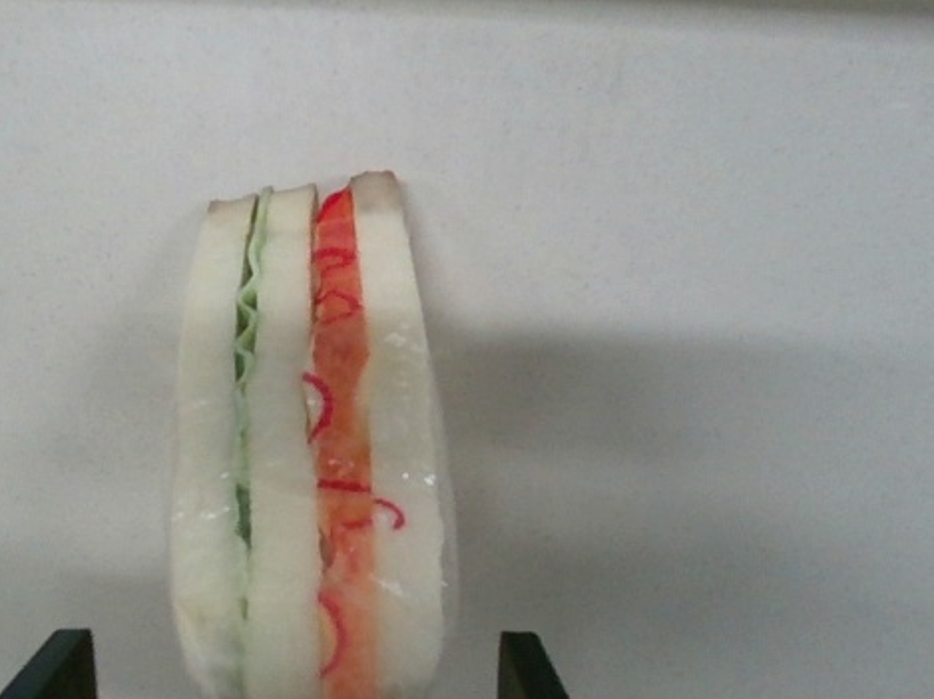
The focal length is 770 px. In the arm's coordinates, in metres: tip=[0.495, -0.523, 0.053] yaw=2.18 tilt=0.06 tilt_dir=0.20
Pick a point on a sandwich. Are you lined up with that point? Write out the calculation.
Sandwich: pixel (309, 534)
Where the gripper would land: (302, 650)
Gap right in the picture: about 0.003 m
Gap up in the picture: about 0.033 m
Picture right, in the arm's axes = (cos(yaw), sin(yaw)) = (cos(2.18), sin(2.18)) = (-0.572, 0.820)
Picture up, in the arm's axes = (-sin(yaw), cos(yaw)) = (-0.820, -0.572)
Move = gap right * picture right + gap up * picture up = 0.003 * (-0.572, 0.820) + 0.033 * (-0.820, -0.572) = (-0.029, -0.016) m
New position = tip + move = (0.495, -0.523) + (-0.029, -0.016) = (0.466, -0.539) m
Distance to move = sqrt((-0.029)^2 + (-0.016)^2) = 0.033 m
Lined up (within 0.02 m)? 0.033 >= 0.02, so no
